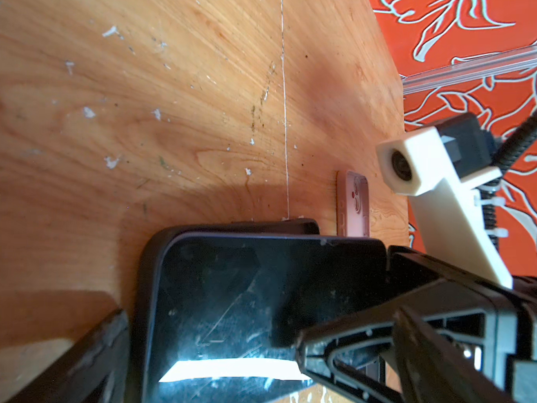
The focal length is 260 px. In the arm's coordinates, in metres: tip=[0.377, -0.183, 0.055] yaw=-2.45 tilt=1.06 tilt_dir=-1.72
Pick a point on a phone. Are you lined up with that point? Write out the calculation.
Phone: at (358, 226)
Where the gripper would land if lowered vertically: (209, 309)
Error right in the image ≈ 0.239 m
Error up in the image ≈ 0.023 m
Image right, in the arm's axes = (cos(yaw), sin(yaw)) = (cos(-2.45), sin(-2.45)) = (-0.770, -0.638)
Image up, in the arm's axes = (-sin(yaw), cos(yaw)) = (0.638, -0.770)
Move = error right × image right + error up × image up = 0.239 × (-0.770, -0.638) + 0.023 × (0.638, -0.770) = (-0.169, -0.170) m
Target = tip + move = (0.377, -0.183) + (-0.169, -0.170) = (0.208, -0.353) m
Length of the move = √((-0.169)² + (-0.170)²) = 0.240 m
Lined up (within 0.02 m)? 0.240 ≥ 0.02, so no
